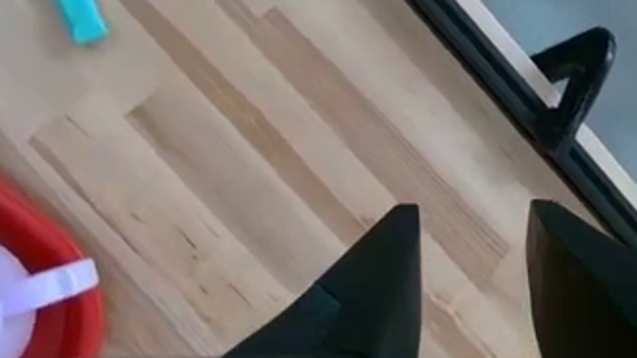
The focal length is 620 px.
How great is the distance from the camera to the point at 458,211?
40.6 cm

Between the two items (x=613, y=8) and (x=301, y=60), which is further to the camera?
(x=613, y=8)

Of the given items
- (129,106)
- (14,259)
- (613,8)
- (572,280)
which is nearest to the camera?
(572,280)

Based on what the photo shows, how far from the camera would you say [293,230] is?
390mm

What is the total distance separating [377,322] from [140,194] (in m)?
0.331

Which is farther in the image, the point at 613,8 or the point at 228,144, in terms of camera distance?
the point at 613,8

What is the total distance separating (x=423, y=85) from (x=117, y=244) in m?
0.208

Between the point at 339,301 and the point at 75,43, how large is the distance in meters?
0.348

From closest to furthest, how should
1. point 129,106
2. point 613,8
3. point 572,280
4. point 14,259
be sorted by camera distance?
point 572,280 → point 14,259 → point 129,106 → point 613,8

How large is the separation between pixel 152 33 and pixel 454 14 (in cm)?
19.0

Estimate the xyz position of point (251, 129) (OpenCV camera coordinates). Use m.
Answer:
(-0.039, -0.031, 0.388)

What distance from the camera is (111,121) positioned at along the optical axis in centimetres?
37.8

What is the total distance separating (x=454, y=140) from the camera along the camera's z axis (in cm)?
40.7

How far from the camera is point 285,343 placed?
2.47 inches

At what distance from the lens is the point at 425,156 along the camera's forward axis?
40.3 cm

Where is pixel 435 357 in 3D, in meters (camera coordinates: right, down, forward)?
(0.075, 0.113, 0.401)

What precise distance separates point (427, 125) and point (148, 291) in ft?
0.640

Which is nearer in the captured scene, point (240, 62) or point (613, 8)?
point (240, 62)

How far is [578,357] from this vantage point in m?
0.077

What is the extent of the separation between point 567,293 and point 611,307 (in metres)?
0.013

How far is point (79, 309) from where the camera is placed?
35.9 cm

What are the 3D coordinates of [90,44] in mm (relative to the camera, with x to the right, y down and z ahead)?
(-130, -79, 377)

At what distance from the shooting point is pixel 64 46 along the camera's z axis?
1.232 ft
